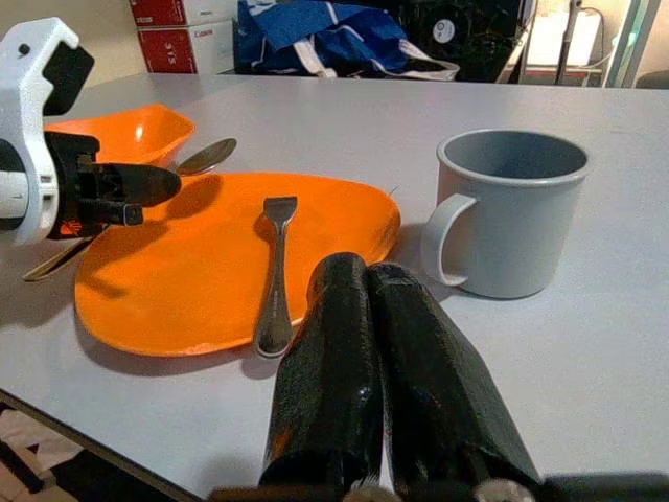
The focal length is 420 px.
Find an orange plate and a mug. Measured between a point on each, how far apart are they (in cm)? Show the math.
Orange plate: at (172, 284), depth ≈ 27.7 cm
Mug: at (493, 235), depth ≈ 22.9 cm
Difference across the image ≈ 19.5 cm
Depth difference = 27.7 - 22.9 = 4.8 cm
Total distance = sqrt(difference across the image^2 + depth difference^2) = sqrt(19.5^2 + 4.8^2) = 20.1 cm
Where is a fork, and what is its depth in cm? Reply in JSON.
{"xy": [273, 337], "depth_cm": 21.8}
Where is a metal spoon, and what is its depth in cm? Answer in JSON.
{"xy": [203, 161], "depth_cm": 35.4}
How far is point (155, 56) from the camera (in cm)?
93.8
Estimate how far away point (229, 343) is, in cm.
21.9
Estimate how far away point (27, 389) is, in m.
0.223
